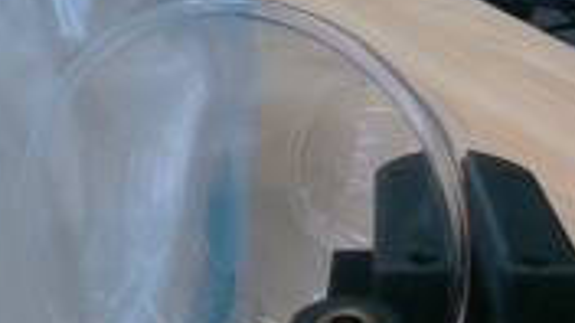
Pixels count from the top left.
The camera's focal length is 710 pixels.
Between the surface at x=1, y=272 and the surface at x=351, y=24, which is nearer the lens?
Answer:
the surface at x=1, y=272
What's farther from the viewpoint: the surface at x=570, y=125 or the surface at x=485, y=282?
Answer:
the surface at x=570, y=125
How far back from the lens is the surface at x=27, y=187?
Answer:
about 154 millimetres
